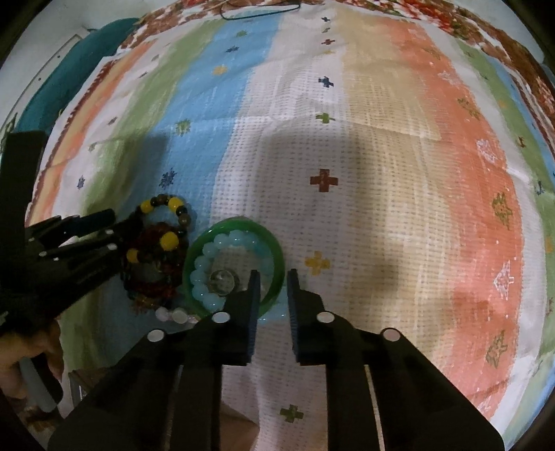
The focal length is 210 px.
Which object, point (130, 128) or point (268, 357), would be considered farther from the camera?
point (130, 128)

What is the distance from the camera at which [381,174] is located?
144 mm

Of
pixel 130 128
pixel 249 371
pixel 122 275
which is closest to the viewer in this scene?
pixel 249 371

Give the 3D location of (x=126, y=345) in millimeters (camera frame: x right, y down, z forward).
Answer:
(-141, 111, 139)

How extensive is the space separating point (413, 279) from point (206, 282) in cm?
14.4

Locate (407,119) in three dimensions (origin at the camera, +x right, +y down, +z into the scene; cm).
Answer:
(12.3, -10.1, 15.5)

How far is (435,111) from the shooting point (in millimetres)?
155

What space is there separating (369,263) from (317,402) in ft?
0.341

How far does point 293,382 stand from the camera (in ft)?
0.378

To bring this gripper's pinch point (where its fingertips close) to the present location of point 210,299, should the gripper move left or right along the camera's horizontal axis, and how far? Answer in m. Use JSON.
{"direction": "left", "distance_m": 0.044}

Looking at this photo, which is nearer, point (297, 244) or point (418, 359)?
point (418, 359)

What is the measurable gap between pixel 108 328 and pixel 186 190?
6.37 inches

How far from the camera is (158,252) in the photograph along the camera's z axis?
147mm

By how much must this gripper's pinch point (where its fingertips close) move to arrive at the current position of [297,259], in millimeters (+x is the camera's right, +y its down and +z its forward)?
(12, -15, 9)

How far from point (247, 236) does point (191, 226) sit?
0.050m

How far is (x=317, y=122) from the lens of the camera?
0.539 feet

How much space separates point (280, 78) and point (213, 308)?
223 millimetres

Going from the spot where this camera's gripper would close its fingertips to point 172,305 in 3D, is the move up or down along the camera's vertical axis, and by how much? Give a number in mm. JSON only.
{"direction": "down", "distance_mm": 24}

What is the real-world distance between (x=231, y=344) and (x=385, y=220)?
12.4cm

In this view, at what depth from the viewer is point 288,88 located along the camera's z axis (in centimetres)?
18.1

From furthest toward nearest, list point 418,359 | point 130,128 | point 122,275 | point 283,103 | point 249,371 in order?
point 130,128 → point 283,103 → point 122,275 → point 249,371 → point 418,359

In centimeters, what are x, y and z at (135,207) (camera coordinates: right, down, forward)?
(-13.9, -1.9, 17.6)

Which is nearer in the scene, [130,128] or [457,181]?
[457,181]

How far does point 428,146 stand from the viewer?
0.145m

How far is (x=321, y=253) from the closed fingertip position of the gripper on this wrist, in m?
0.035

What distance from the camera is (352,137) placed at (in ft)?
0.511

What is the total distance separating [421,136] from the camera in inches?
5.85
